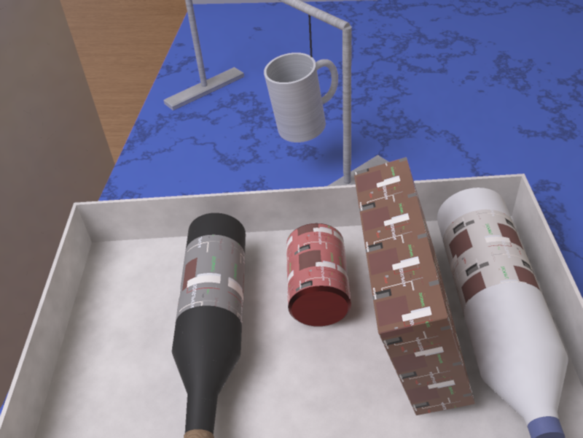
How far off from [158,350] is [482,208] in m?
0.42

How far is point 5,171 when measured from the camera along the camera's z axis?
4.130 feet

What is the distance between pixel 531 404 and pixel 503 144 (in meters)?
0.50

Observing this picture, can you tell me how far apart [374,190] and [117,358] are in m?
0.36

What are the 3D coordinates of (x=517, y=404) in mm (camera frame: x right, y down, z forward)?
(221, 180, 600)

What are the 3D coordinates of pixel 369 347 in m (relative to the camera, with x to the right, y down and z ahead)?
(0.090, 0.150, 0.716)

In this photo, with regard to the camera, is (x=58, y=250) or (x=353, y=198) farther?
(x=353, y=198)

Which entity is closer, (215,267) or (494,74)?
(215,267)

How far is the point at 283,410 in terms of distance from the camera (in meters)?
0.67

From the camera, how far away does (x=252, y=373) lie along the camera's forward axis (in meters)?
0.70

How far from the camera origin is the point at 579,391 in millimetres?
660

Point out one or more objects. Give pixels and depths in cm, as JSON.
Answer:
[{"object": "bottle", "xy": [504, 308], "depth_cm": 64.0}, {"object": "can", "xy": [317, 275], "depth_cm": 70.4}, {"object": "mug", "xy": [298, 95], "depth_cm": 81.9}, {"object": "box", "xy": [409, 290], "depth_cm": 56.8}]

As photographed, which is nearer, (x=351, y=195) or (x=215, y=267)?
(x=215, y=267)

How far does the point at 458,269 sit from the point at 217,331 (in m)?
0.29

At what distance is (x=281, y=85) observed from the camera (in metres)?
0.81

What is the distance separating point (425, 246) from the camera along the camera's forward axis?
59.8cm

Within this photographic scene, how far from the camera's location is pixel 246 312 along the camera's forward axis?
76.6 centimetres

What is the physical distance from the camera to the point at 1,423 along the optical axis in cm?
59.6
